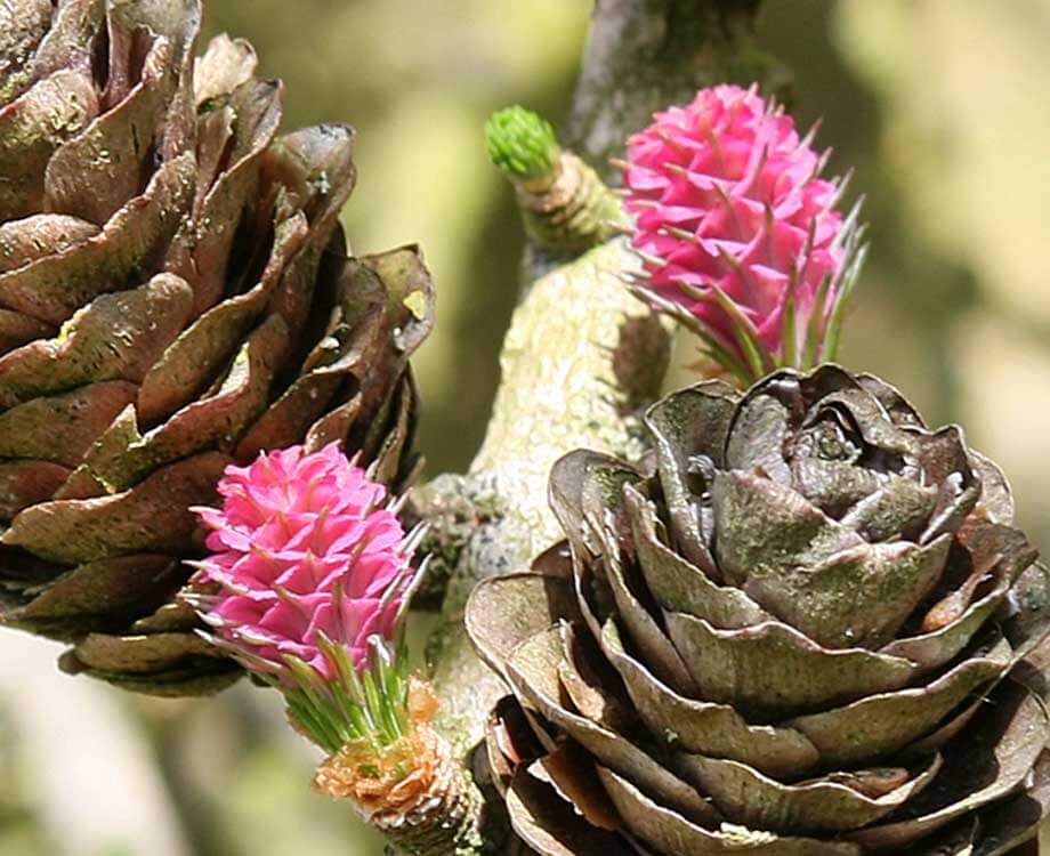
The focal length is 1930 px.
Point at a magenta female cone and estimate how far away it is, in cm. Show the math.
Pixel: (741, 229)
Edges: (686, 106), (800, 364)
Size in pixels = sqrt((800 - 686)**2 + (364 - 106)**2) = 282 px
True size ~ 1.2 cm
Distance = focal length * true size / size in pixels = 1930 * 1.2 / 282 = 8.2 cm
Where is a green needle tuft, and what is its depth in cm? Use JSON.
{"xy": [522, 144], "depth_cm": 9.4}
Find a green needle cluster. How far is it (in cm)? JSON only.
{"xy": [352, 697], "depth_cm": 7.3}
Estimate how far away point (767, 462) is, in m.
0.069
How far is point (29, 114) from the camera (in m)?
0.073
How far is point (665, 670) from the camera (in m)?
0.069
